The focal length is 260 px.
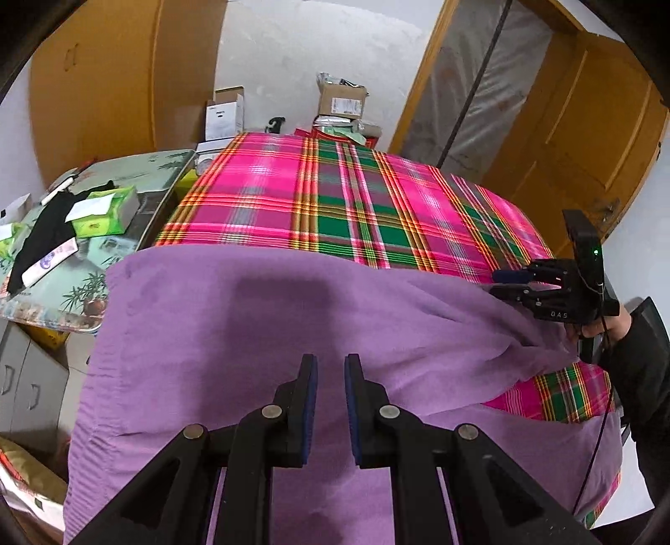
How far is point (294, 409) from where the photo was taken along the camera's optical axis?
0.079 meters

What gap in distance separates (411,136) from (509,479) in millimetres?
1715

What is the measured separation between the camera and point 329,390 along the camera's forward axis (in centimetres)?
16.5

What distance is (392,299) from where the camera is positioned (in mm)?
213

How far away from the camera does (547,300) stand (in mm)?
211

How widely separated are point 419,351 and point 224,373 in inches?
5.73

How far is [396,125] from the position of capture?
1072mm

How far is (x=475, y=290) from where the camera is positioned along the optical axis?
235mm

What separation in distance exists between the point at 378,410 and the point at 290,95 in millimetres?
1333

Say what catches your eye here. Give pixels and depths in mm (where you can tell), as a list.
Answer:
- purple garment [251,315]: 185 mm
- black cloth [42,239]
- wooden door [586,138]
- side table [138,168]: 495 mm
- green tissue box [106,217]
- dark sleeve [641,365]

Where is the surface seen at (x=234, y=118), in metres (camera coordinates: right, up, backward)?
(-0.446, 0.802, -0.913)

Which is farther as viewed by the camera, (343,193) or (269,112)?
(269,112)

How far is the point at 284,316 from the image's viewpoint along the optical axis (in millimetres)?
190

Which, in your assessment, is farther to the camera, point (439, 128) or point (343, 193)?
point (439, 128)

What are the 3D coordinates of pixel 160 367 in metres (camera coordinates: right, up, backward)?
(-0.120, -0.052, -0.145)

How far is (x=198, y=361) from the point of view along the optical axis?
0.157 meters

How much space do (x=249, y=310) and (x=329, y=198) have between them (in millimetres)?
207

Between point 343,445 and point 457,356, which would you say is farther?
point 457,356
